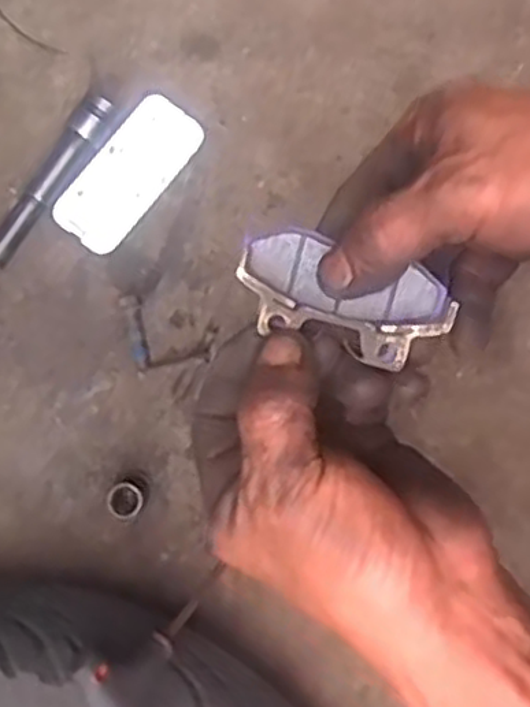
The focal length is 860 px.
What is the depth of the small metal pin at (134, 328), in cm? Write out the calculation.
Edges: (130, 294), (142, 371)
True size ≈ 4.2 cm
Size in pixels = √((142 − 130)² + (371 − 294)²) = 78 px
Distance = focal length × true size ÷ size in pixels = 860 × 4.2 ÷ 78 = 46.3 cm
